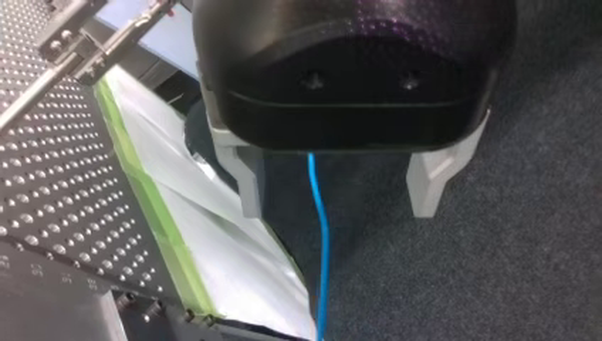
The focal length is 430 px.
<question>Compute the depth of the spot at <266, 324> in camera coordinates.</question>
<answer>Somewhere near 19 in.</answer>
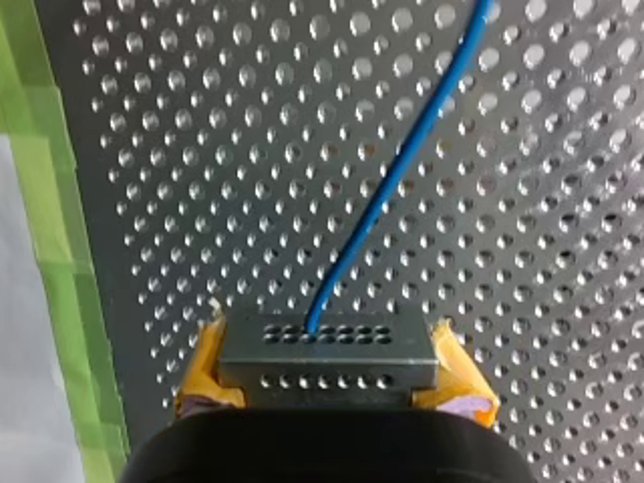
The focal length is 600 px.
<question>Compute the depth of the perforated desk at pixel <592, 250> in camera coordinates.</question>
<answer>Somewhere near 12 in.</answer>
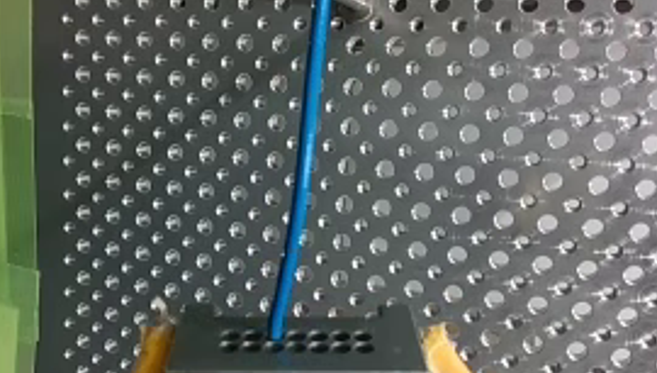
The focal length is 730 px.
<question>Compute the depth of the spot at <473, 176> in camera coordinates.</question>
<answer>Somewhere near 14 in.</answer>
